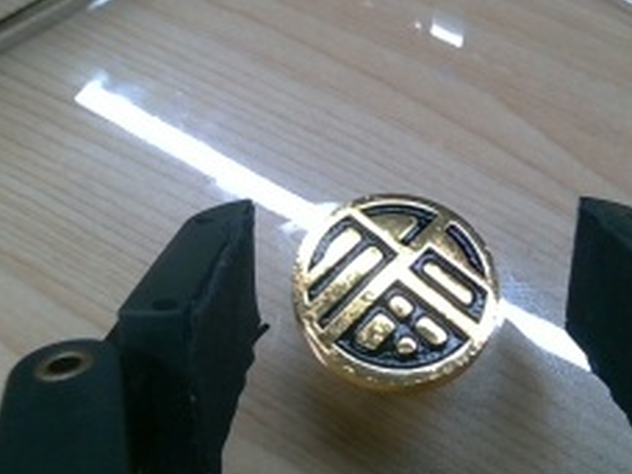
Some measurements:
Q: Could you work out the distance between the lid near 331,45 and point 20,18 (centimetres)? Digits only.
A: 8.4
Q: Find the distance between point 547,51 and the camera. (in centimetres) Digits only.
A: 15.6
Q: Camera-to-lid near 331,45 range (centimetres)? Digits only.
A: 15.8
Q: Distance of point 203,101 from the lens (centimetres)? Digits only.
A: 15.0
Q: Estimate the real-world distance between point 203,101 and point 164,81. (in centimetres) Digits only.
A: 1.2
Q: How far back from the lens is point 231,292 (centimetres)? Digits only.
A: 8.4
